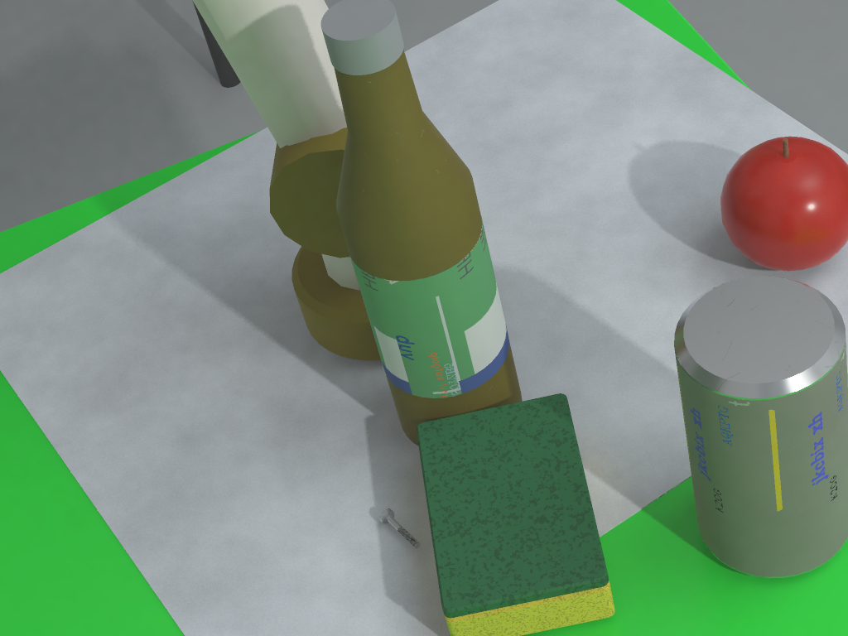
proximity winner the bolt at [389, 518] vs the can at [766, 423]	can
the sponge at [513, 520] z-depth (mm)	774
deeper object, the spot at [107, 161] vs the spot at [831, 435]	spot at [107, 161]
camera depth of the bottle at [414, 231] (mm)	747
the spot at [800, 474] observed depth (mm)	712
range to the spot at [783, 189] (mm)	846
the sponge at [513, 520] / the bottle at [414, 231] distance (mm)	133
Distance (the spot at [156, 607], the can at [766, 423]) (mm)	297
